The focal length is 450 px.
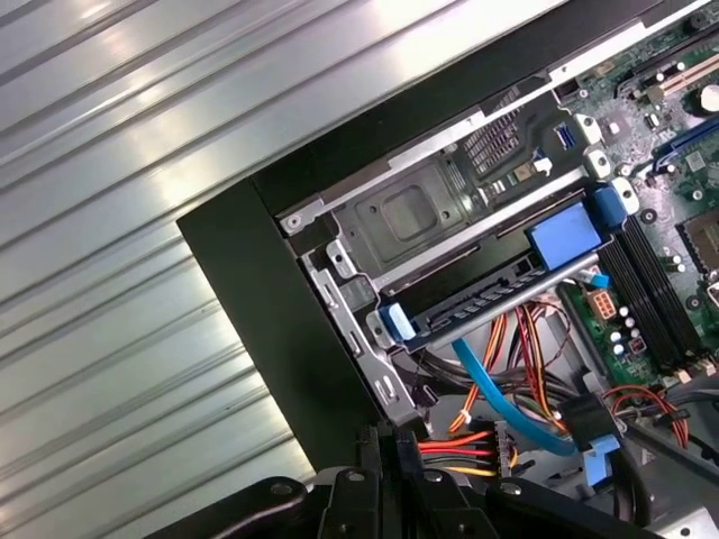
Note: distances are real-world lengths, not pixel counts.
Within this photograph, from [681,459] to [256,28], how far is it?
0.422 meters

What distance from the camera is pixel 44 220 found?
1.168 feet

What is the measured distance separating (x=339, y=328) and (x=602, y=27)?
0.535ft

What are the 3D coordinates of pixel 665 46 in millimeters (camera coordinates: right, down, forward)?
(230, -172, 330)

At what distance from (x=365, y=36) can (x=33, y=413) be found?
1.331 ft

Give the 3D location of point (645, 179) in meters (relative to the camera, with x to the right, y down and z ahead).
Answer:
(0.217, -0.073, 0.334)

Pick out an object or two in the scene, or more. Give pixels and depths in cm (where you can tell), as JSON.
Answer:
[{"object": "blue flat cable", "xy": [494, 395]}, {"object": "disk", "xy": [472, 294], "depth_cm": 20.0}]

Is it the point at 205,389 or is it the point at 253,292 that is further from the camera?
the point at 205,389

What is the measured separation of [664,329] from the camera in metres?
0.331

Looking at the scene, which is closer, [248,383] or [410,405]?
[410,405]

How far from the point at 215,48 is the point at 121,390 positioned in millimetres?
284

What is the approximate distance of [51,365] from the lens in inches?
14.03

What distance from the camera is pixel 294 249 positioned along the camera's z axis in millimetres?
184

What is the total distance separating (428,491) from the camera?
0.344 feet

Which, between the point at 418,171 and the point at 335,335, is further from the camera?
the point at 418,171

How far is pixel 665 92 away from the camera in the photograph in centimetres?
31.9

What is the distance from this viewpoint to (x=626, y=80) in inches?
12.77

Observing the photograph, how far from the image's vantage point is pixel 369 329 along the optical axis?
19.8cm
